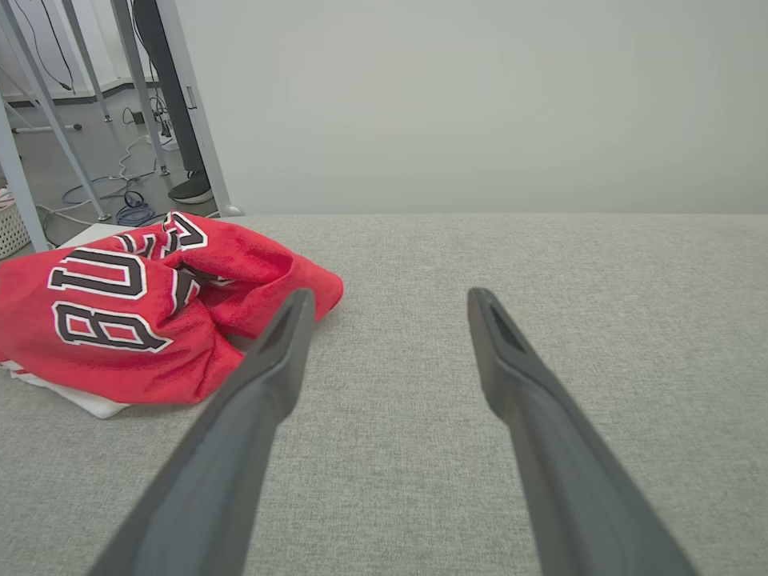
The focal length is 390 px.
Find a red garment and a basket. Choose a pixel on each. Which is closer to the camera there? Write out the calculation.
Red garment: at (114, 310), depth ≈ 21.3 cm
Basket: at (0, 237), depth ≈ 105.3 cm
Comparison: 21.3 < 105.3
Answer: red garment
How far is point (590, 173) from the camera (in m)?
0.63
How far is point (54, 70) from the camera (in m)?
2.32
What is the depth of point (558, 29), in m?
0.51
